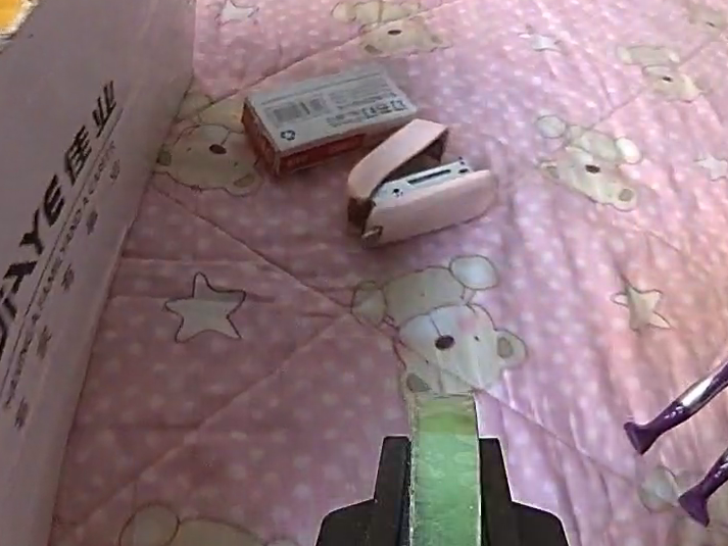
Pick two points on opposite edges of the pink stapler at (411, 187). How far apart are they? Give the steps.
Actual span ~ 4.4 cm
Edge pixels: (378, 144), (443, 228)
Span in pixels = sqrt((443 - 378)**2 + (228 - 144)**2) = 106 px
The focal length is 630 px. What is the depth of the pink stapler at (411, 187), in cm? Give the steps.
Distance = focal length * actual span / span in pixels = 630 * 4.4 / 106 = 26.2 cm
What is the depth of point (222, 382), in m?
0.202
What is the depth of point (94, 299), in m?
0.185
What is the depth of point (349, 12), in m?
0.326
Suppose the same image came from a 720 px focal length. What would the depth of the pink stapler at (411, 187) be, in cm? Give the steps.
Distance = focal length * actual span / span in pixels = 720 * 4.4 / 106 = 29.9 cm
